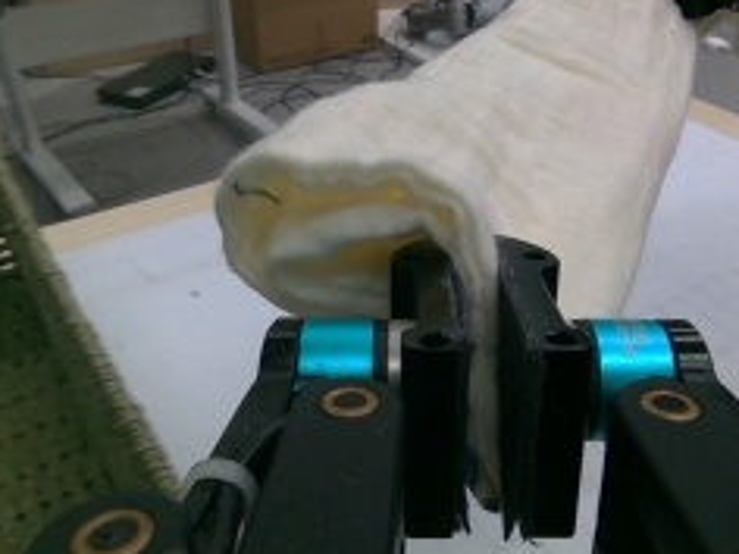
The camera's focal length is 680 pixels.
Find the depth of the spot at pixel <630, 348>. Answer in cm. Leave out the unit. 8.1
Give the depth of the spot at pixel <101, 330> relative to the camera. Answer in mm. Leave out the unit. 416
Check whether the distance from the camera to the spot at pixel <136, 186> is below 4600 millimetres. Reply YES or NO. YES.
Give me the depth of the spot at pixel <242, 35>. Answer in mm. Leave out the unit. 2519
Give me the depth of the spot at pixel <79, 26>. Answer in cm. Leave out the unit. 180.1
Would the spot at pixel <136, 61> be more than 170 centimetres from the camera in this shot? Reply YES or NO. YES.
